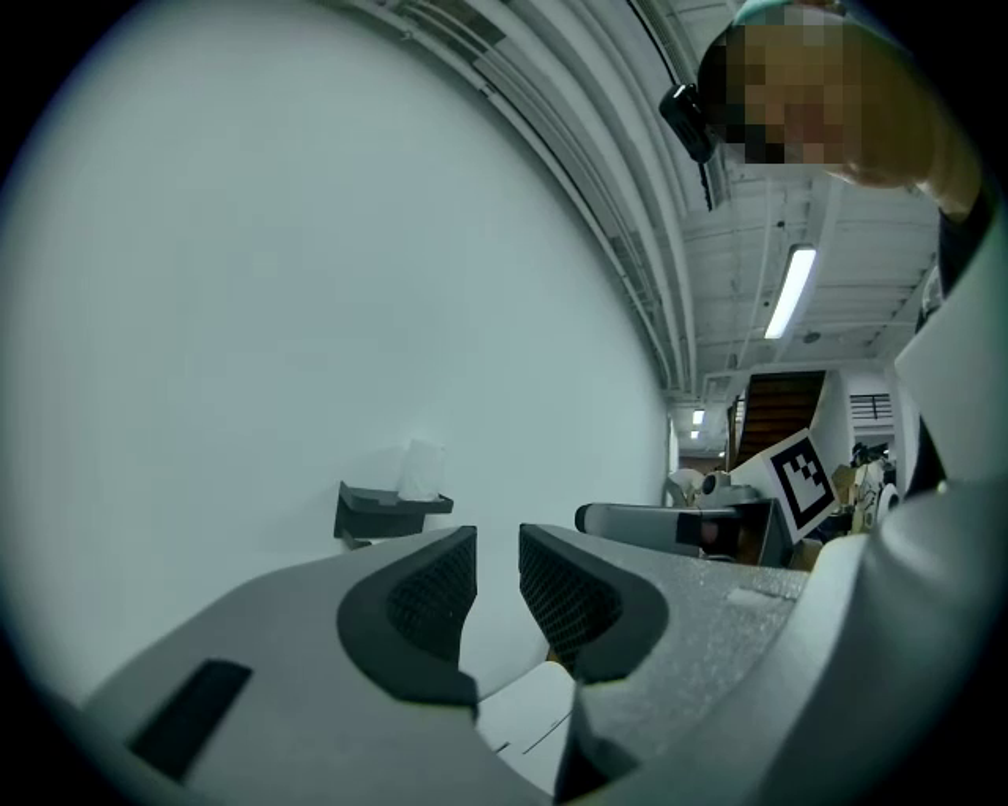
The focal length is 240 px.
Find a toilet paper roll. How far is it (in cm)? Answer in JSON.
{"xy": [421, 477], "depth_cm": 37.3}
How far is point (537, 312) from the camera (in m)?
0.825
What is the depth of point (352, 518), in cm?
34.2
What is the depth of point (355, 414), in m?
0.373
